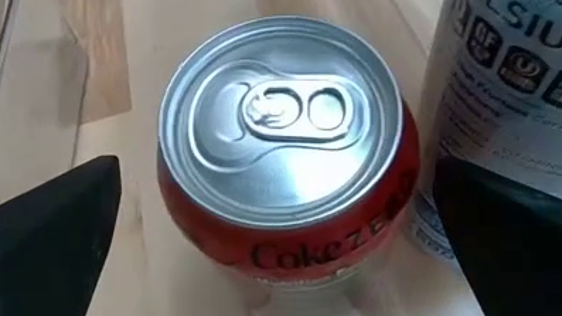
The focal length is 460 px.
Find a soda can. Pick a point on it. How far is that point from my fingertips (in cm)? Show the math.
Where the fingertips would meet: pixel (279, 177), depth: about 10.9 cm
Soda can: pixel (289, 148), depth: about 9.7 cm
Forward = object depth - fingertip depth = 9.7 - 10.9 = -1.2 cm
Right of the fingertips: about 0.1 cm
Down from the fingertips: about -0.8 cm
Straight-line distance = sqrt(forward^2 + right^2 + down^2) = sqrt((-1.2)^2 + 0.1^2 + (-0.8)^2) = 1.4 cm
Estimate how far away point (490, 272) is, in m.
0.086
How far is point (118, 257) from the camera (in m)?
0.220
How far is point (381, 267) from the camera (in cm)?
19.5
